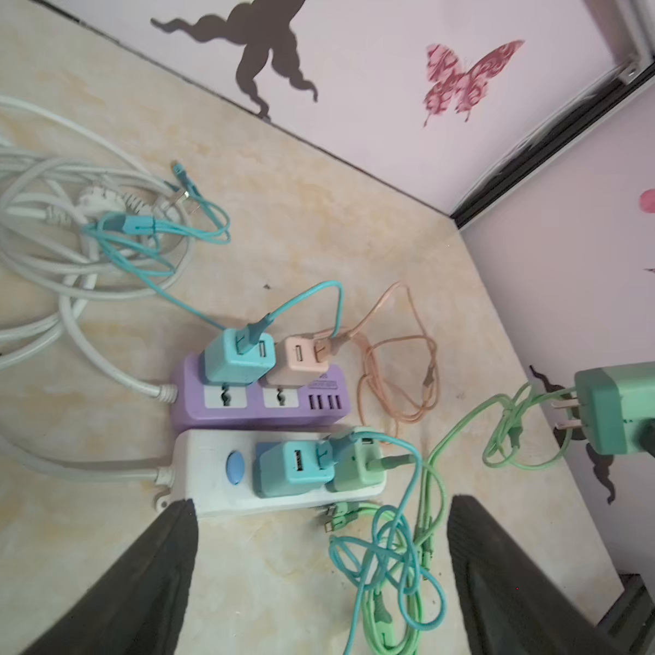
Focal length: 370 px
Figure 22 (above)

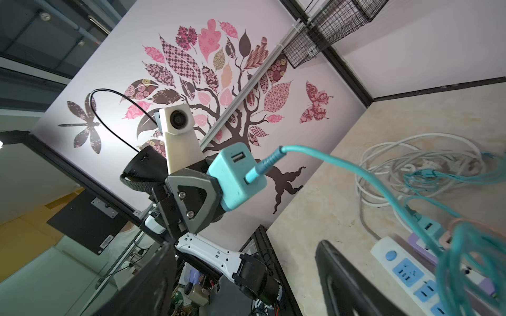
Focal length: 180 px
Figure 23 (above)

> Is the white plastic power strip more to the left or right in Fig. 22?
Left.
